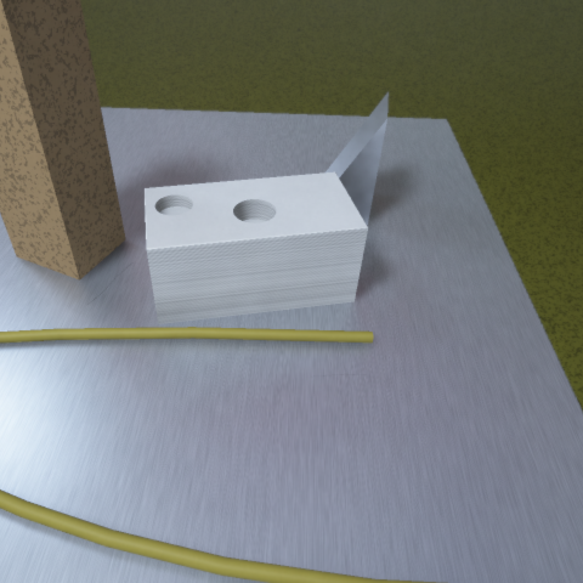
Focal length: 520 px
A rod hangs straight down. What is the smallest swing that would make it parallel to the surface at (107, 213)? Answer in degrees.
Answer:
Approximately 0 degrees.
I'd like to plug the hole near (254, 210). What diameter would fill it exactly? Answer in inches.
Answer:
Approximately 0.9 inches.
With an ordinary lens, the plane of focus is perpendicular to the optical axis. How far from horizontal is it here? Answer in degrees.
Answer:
Approximately 48 degrees.
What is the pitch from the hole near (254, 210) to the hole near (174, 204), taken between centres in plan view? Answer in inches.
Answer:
Approximately 1.7 inches.
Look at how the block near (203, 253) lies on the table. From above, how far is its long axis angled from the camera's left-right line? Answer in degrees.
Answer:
Approximately 13 degrees.
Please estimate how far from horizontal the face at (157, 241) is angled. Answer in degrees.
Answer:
Approximately 1 degree.
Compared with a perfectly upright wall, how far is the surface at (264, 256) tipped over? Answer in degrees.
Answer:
Approximately 0 degrees.
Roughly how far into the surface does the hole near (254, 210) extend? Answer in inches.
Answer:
Approximately 0.5 inches.
